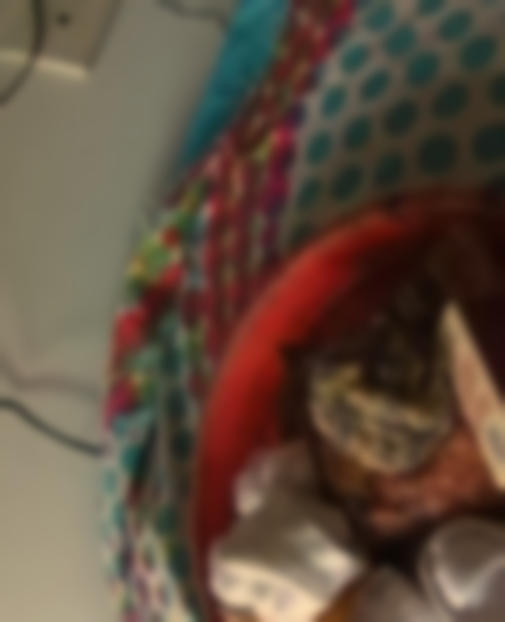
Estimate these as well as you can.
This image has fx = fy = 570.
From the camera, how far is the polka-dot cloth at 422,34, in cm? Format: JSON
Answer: {"value_cm": 31.5}
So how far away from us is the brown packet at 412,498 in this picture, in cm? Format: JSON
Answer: {"value_cm": 20.7}
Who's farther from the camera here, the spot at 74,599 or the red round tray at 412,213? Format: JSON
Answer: {"value": "spot at 74,599"}
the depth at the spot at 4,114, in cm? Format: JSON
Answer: {"value_cm": 42.4}
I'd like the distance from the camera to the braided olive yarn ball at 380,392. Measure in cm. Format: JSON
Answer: {"value_cm": 17.9}
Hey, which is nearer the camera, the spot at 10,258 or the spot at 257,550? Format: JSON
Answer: {"value": "spot at 257,550"}
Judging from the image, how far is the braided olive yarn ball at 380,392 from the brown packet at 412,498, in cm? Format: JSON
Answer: {"value_cm": 5.9}
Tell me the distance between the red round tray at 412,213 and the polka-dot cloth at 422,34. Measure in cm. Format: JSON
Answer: {"value_cm": 15.1}
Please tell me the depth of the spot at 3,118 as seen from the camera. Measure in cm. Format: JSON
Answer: {"value_cm": 42.3}
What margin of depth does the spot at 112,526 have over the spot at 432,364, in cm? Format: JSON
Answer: {"value_cm": 25.9}
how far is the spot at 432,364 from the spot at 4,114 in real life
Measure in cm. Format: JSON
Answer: {"value_cm": 40.9}
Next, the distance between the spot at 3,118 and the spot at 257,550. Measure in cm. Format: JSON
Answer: {"value_cm": 39.6}
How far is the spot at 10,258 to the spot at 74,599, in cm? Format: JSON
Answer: {"value_cm": 31.9}
